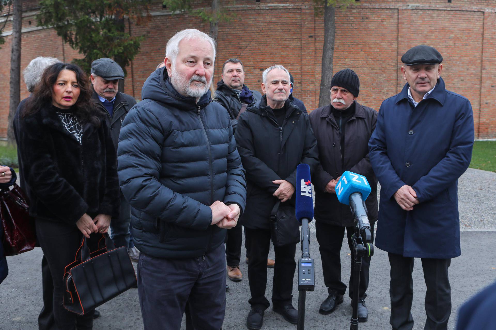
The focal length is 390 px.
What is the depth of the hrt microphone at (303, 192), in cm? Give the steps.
Edge pixels: (304, 163), (304, 218)
Actual size across the view ≈ 32.4 cm
Size in the image = 218 − 163 = 55 px
Depth = focal length × actual size ÷ size in the image = 390 × 32.4 ÷ 55 = 229.7 cm
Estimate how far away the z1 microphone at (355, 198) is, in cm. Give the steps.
Edge pixels: (362, 175), (363, 242)
Actual size across the view ≈ 37.2 cm
Size in the image = √((363 − 362)² + (242 − 175)²) = 67 px
Depth = focal length × actual size ÷ size in the image = 390 × 37.2 ÷ 67 = 216.5 cm
